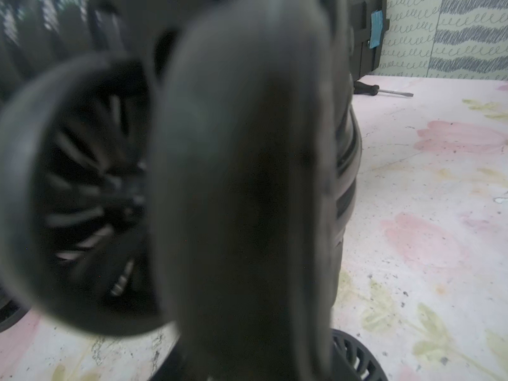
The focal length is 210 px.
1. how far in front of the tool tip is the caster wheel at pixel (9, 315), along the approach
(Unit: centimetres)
Around 9.0 centimetres to go.
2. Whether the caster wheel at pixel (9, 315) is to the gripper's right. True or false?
false
